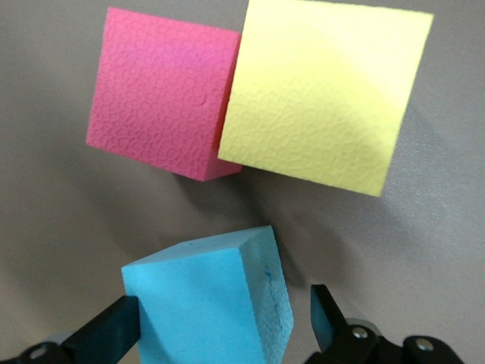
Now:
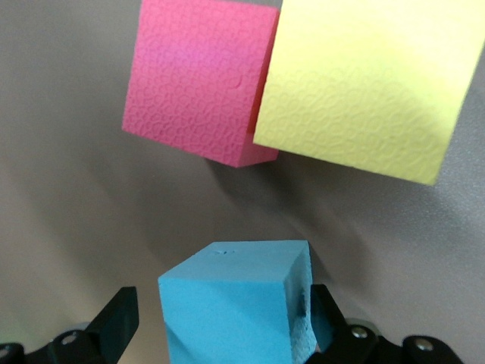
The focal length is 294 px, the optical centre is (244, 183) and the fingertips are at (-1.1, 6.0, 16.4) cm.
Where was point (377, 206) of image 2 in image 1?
[336, 214]
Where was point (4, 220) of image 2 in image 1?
out of view
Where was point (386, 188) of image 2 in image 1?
[342, 197]
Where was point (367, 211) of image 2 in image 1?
[327, 219]
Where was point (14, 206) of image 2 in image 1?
out of view
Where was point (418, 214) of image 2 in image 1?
[372, 220]
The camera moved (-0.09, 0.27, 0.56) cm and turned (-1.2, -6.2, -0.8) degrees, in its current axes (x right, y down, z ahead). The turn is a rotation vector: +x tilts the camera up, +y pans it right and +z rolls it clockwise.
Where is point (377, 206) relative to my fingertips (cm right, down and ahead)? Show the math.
In image 1: (336, 214)
Lens distortion: small
Corrected for the turn = (336, 214) rotated by (1.2, 6.2, 0.8) degrees = (372, 210)
Parallax in x = 372 - 377 = -5 px, too small to triangulate
Depth by eye ≈ 15.2 cm
Right of the camera = (x - centre x) · depth / focal length = (377 - 244) · 15.2 / 294 = 6.9 cm
Down from the camera = (y - centre y) · depth / focal length = (206 - 183) · 15.2 / 294 = 1.2 cm
Offset = (right, down, depth) - fingertips = (6.9, 1.2, 15.2) - (-1.1, 6.0, 16.4) = (8.0, -4.8, -1.2) cm
Between the fingers? no
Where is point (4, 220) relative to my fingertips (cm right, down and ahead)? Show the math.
In image 1: out of view, so can't triangulate
Depth by eye ≈ 26.3 cm
Right of the camera ≈ -21.7 cm
Down from the camera ≈ 3.4 cm
Offset = (right, down, depth) - fingertips = (-21.7, 3.4, 26.3) - (-1.1, 6.0, 16.4) = (-20.6, -2.6, 9.9) cm
Between the fingers? no
